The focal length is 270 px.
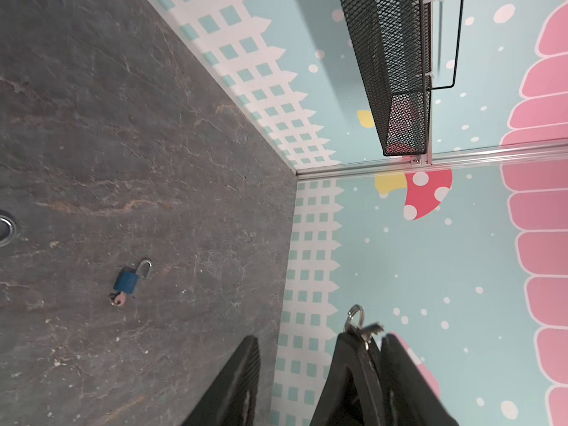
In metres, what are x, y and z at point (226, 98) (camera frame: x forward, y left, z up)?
(0.609, 0.126, 0.244)

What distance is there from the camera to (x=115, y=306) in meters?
0.40

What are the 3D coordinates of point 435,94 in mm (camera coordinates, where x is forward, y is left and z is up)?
(565, -353, 259)

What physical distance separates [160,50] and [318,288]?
0.67 metres

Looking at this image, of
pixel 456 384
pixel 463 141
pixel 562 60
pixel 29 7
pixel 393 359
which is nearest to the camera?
pixel 393 359

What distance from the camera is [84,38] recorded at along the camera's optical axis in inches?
14.57

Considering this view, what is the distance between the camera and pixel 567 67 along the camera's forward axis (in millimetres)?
450

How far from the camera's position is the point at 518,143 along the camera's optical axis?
65.3 cm

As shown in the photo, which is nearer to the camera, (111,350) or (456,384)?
(111,350)

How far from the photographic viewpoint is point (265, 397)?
2.329 ft

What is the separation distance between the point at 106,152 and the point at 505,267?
848 millimetres

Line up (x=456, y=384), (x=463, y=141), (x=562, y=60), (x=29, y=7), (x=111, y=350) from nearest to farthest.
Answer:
(x=29, y=7)
(x=111, y=350)
(x=562, y=60)
(x=456, y=384)
(x=463, y=141)

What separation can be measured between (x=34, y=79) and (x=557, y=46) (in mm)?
808

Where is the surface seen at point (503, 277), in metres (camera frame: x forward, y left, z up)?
(0.601, -0.545, -0.151)

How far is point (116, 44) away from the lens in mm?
405

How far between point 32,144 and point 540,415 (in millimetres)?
943

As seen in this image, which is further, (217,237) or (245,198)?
(245,198)

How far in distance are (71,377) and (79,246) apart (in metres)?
0.14

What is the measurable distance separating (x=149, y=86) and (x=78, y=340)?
34.6cm

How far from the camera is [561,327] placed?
0.52m

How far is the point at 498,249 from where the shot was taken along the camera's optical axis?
24.57 inches

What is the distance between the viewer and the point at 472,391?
1.865ft

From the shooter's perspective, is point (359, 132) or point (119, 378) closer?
point (119, 378)
